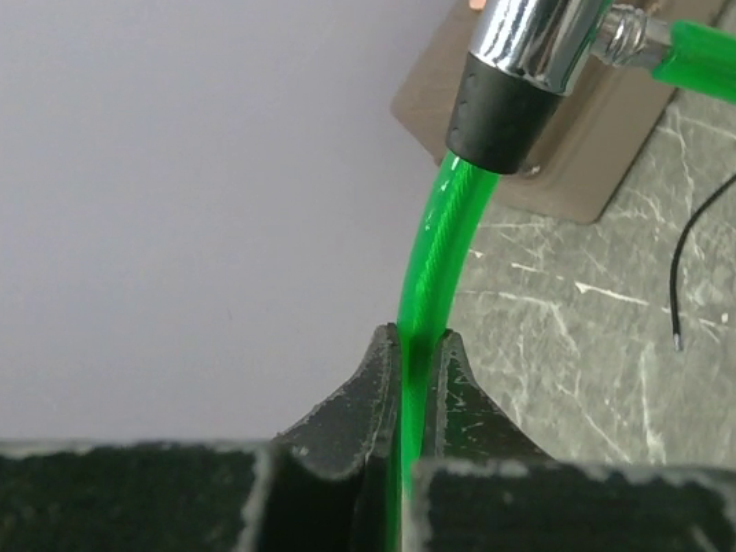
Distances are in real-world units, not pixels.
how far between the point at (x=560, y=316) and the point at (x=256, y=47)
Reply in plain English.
Best guess: 46.3 cm.

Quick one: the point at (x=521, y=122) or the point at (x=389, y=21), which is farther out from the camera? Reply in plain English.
The point at (x=389, y=21) sits farther back.

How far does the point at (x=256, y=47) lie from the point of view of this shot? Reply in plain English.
Estimated at 70.6 cm.

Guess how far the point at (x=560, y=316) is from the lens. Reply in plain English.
Depth: 61.7 cm.

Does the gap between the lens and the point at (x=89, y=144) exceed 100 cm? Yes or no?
No

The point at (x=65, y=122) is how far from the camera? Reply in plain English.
Estimated at 65.1 cm.

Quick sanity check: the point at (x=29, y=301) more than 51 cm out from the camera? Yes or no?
Yes

